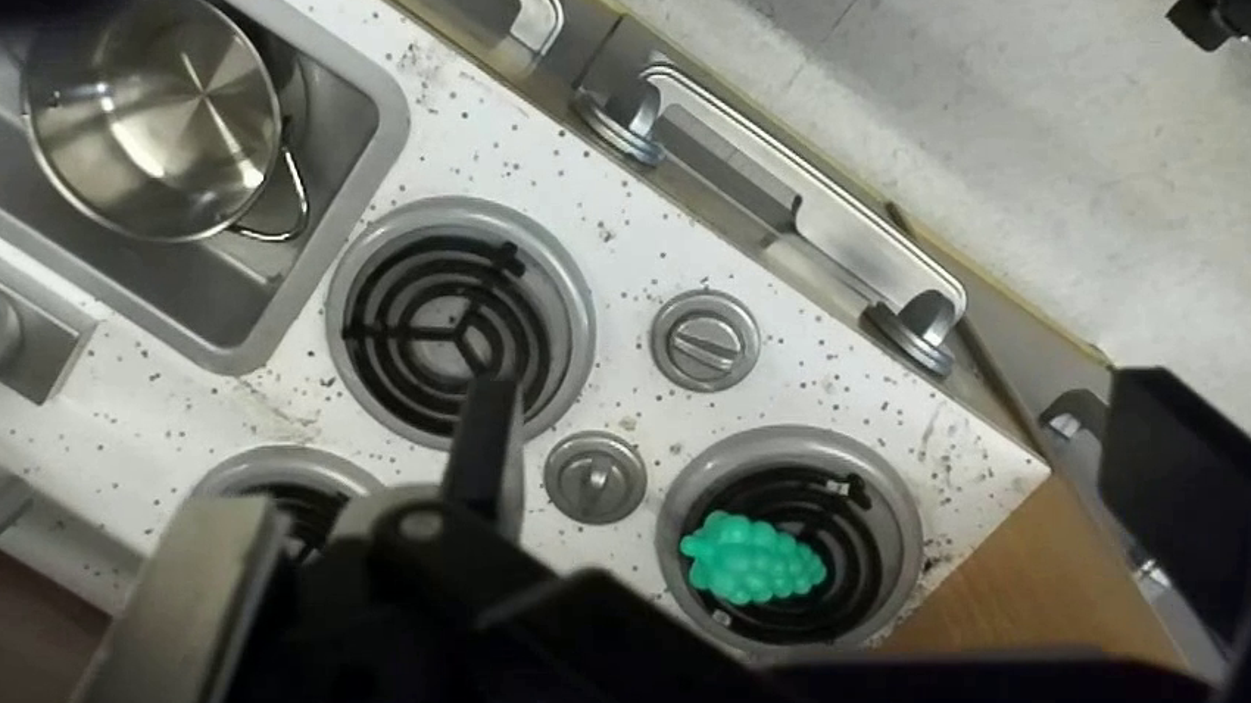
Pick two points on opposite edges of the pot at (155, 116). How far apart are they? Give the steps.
True span ≈ 12.8 cm
Edges: (43, 169), (268, 72)
Span in pixels = sqrt((268 - 43)^2 + (169 - 72)^2) = 245 px
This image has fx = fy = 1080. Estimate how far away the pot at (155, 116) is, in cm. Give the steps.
Depth = focal length * true span / span in pixels = 1080 * 12.8 / 245 = 56.4 cm
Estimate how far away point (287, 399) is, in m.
0.570
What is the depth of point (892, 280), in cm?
64.3
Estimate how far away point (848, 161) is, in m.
1.073
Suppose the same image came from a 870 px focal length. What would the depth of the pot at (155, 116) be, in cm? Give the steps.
Depth = focal length * true span / span in pixels = 870 * 12.8 / 245 = 45.5 cm
